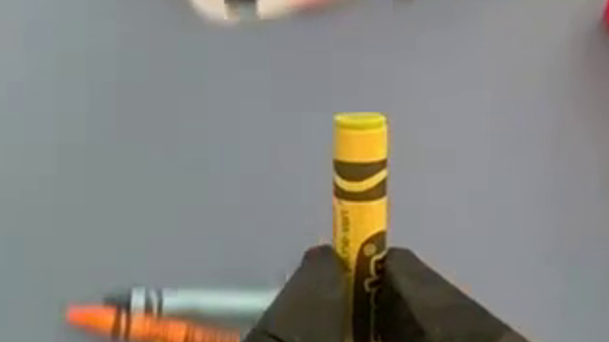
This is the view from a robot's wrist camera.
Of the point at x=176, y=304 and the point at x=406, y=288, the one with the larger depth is the point at x=176, y=304.
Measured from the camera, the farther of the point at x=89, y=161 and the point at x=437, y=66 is the point at x=437, y=66.
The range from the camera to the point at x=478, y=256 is 27.0 cm.
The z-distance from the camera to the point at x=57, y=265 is 23.8 cm.
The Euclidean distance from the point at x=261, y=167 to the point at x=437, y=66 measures 11.0 cm.
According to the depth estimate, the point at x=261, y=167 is 27.4 cm from the camera.
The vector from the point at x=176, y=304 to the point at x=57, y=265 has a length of 4.8 cm.
